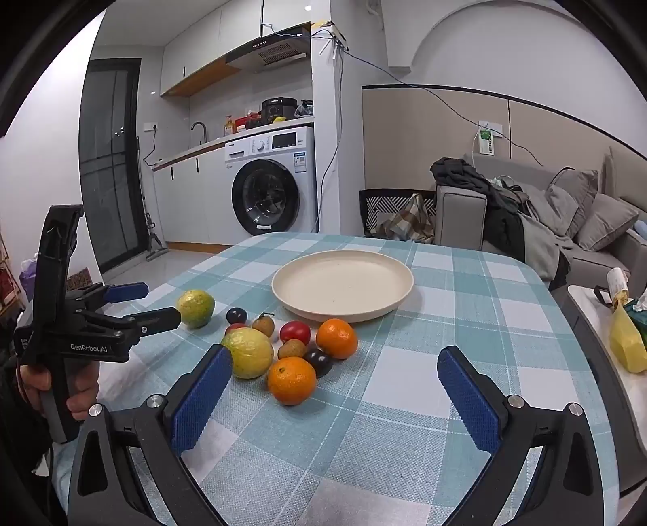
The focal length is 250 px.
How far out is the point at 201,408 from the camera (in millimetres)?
70

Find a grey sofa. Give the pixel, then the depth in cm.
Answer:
(461, 217), 86.2 cm

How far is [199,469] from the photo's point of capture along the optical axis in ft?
0.398

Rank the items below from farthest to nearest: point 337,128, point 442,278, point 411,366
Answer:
point 337,128 > point 442,278 > point 411,366

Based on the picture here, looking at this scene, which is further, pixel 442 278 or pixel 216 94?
pixel 216 94

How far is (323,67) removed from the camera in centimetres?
93.3

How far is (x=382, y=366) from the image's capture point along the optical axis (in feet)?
0.734

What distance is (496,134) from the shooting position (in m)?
1.164

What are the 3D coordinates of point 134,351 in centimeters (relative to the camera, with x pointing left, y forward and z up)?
(25.8, 23.2, -9.3)

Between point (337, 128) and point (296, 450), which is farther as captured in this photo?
point (337, 128)

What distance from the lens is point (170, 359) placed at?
0.748ft

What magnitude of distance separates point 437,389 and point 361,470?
10.0cm

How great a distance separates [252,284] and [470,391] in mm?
369

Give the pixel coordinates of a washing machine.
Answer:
[270,182]

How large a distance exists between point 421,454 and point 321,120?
1341mm

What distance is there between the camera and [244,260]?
489mm

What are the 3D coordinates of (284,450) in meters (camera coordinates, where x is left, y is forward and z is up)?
(0.037, 0.148, -0.124)

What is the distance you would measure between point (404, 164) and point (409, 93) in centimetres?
53.4

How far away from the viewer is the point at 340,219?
1322mm
